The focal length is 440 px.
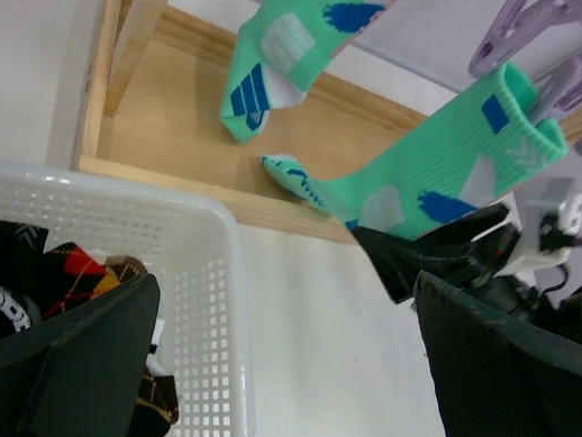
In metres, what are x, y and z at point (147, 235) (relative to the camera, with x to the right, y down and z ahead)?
(-0.134, 0.016, 0.406)

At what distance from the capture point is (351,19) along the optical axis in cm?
36.9

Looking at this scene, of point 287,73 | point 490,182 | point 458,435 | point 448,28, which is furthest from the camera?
point 448,28

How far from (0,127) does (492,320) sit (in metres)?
0.47

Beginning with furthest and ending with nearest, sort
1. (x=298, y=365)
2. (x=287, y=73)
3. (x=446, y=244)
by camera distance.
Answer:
1. (x=298, y=365)
2. (x=287, y=73)
3. (x=446, y=244)

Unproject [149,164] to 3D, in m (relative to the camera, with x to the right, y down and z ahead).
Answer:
(-0.157, -0.060, 0.486)

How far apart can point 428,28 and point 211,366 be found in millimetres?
710

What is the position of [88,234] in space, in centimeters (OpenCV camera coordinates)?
(-18.1, 1.4, 38.4)

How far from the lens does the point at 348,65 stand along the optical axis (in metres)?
0.76

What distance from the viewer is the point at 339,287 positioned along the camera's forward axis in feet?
1.91

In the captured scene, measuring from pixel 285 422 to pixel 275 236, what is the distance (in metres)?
0.22

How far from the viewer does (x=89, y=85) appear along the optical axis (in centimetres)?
43.5

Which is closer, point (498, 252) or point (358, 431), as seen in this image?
point (498, 252)

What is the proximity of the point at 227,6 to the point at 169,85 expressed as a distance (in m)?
0.20

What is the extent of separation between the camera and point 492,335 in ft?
0.30

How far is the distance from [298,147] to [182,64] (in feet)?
0.62

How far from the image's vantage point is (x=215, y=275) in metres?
0.40

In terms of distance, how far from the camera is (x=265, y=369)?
48.4cm

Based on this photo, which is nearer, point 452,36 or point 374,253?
point 374,253

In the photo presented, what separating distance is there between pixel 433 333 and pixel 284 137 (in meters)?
0.51

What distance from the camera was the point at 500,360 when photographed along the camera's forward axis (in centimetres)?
8.9

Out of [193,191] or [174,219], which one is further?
[193,191]

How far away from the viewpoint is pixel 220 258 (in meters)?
0.40
